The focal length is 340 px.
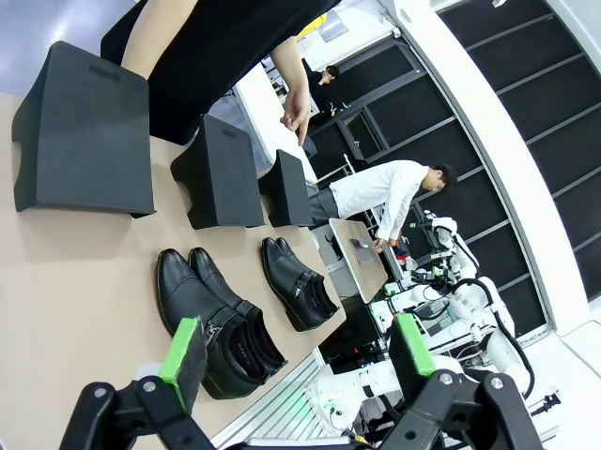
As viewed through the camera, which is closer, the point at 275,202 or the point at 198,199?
the point at 198,199

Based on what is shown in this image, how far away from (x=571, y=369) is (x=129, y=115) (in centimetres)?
422.5

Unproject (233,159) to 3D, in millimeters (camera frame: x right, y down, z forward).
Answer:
(-153, -162, 760)

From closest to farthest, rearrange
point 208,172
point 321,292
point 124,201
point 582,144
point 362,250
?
1. point 124,201
2. point 208,172
3. point 321,292
4. point 362,250
5. point 582,144

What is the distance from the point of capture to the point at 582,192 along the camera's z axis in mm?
3451

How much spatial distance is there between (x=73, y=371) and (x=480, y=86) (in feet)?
16.87

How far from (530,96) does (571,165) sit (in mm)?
1118

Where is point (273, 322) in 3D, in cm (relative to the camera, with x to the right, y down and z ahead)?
(-6.3, 22.2, 79.9)

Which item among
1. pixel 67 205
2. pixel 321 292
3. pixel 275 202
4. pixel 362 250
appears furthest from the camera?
pixel 362 250

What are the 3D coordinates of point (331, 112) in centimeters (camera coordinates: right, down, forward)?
(48.6, -185.9, 512.2)

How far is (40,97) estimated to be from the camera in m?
0.33

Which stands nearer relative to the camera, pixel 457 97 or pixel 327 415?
pixel 327 415

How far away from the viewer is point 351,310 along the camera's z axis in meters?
2.18

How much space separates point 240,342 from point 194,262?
0.580ft

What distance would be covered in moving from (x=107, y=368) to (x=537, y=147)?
5.00 metres

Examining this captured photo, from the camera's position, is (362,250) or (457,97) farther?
(457,97)

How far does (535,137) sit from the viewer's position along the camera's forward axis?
372.0cm

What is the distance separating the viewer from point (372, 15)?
4558mm

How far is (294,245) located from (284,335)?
15.26 inches

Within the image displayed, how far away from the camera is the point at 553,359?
307.4cm

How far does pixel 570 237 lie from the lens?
11.659 feet

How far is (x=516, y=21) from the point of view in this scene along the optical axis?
3.65 meters

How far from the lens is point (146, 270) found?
1.686ft
